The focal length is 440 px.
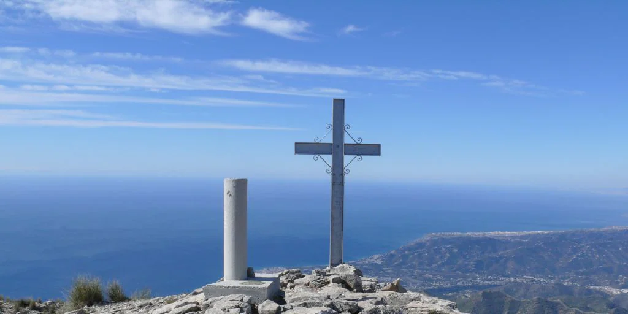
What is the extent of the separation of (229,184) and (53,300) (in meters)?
6.83

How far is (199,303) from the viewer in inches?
302

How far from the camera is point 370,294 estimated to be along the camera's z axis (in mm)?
8344

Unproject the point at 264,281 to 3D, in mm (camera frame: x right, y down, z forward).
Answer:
(-922, 2318, 8188)

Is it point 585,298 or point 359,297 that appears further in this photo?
point 585,298

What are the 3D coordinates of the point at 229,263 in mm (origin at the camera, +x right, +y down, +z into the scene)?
(-1634, 2062, 8500)

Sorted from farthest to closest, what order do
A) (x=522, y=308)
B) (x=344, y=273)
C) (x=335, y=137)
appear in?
(x=522, y=308) > (x=335, y=137) > (x=344, y=273)

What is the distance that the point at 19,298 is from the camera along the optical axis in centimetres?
1091

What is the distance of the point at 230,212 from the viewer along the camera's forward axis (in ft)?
27.8

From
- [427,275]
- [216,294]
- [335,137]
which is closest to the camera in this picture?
[216,294]

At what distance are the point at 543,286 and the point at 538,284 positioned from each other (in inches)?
73.0

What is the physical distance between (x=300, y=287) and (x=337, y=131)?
15.2 ft

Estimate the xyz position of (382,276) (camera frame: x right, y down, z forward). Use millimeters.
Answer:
(10314, 17924, 65562)

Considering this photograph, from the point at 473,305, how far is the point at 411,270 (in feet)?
138

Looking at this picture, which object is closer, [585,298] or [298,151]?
[298,151]

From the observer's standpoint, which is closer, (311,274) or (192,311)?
(192,311)

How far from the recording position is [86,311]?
31.3ft

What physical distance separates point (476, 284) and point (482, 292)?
28.0 metres

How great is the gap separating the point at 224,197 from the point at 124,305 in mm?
3940

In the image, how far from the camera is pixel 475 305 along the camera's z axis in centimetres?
3866

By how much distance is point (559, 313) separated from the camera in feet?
107

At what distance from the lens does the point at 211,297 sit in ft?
25.6

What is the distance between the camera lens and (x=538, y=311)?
107 feet
